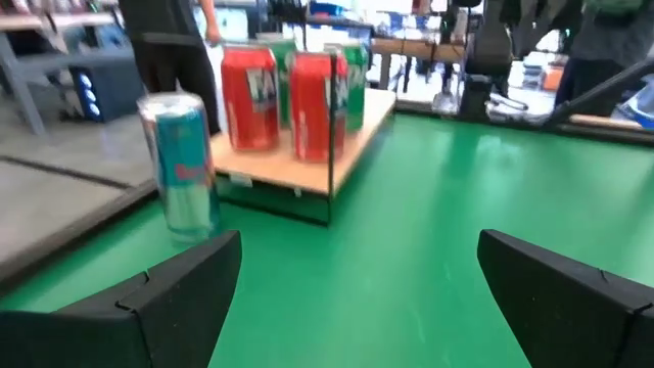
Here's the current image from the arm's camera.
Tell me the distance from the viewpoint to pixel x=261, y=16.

Pixel x=261, y=16 is at a depth of 348.8 cm.

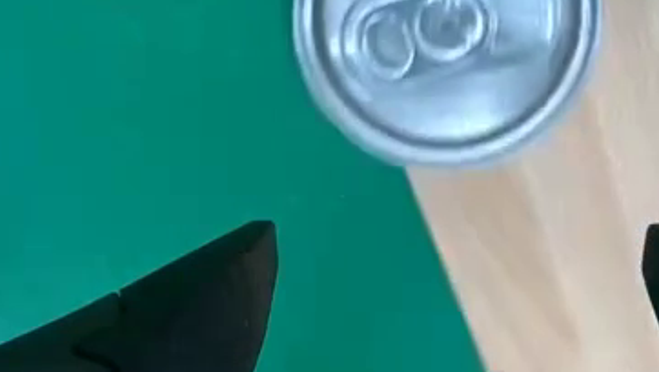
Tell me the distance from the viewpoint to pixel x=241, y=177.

Pixel x=241, y=177 is at a depth of 27.3 cm.

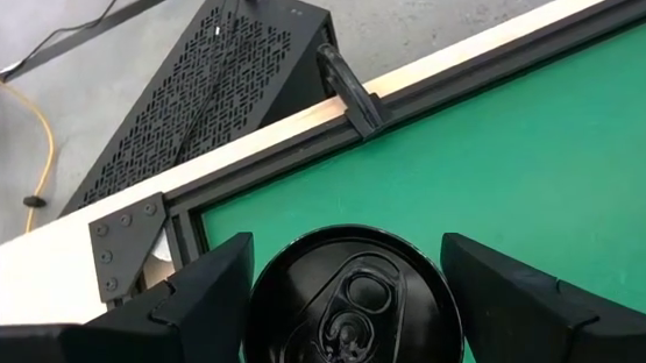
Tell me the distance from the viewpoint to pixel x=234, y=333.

Pixel x=234, y=333 is at a depth of 8.5 cm.

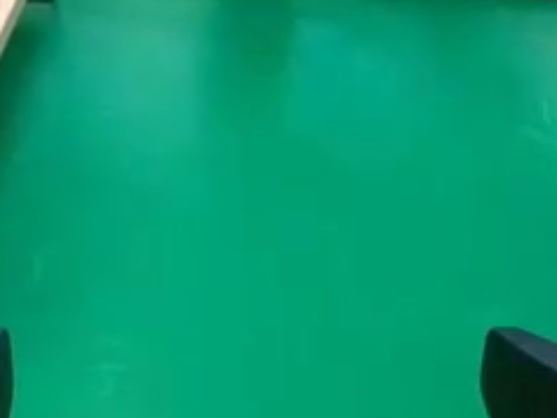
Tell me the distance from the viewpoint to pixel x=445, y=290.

Pixel x=445, y=290 is at a depth of 39.9 cm.

